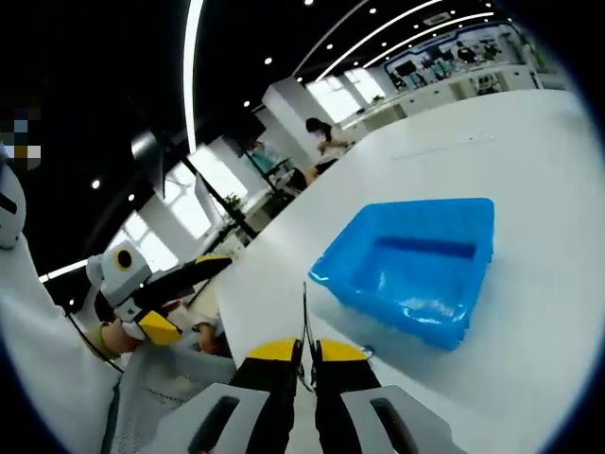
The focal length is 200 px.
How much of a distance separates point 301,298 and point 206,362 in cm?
18.0

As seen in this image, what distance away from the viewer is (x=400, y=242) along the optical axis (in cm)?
22.6

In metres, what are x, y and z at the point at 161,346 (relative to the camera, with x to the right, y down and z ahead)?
(-0.212, 0.154, 0.207)

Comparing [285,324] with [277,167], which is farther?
[277,167]

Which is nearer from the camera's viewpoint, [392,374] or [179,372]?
[392,374]

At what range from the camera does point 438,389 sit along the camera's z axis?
0.289ft

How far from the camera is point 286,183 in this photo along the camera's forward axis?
2.291 m

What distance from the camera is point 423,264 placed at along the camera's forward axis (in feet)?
0.593

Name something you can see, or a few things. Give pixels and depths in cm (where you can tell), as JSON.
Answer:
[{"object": "thin tweezers", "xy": [304, 322]}, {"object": "container", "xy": [416, 260], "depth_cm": 19.2}]

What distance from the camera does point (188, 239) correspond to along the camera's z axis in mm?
3686

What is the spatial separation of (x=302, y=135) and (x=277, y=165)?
2.416 meters

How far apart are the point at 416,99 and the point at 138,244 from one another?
543.2 cm

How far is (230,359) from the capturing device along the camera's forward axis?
0.262 m

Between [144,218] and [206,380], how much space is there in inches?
176.11

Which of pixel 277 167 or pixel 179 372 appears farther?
pixel 277 167

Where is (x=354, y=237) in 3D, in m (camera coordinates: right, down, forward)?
(0.061, -0.005, 0.242)

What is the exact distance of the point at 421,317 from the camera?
3.95 inches

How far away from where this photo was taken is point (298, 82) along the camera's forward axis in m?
3.195
